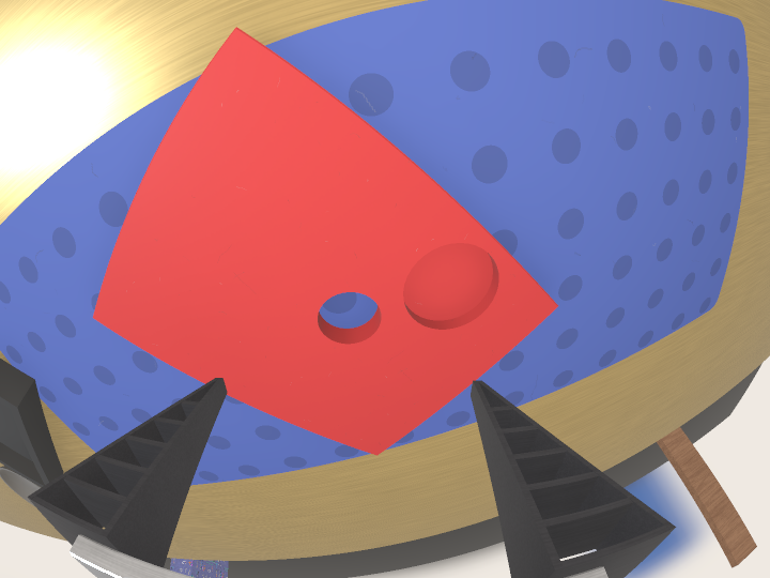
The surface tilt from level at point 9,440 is 1°.
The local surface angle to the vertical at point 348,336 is 0°.
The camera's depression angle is 57°.
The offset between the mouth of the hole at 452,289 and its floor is 0.6 cm.
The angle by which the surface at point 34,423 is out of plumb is 0°.
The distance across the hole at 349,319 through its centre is 2.3 cm.
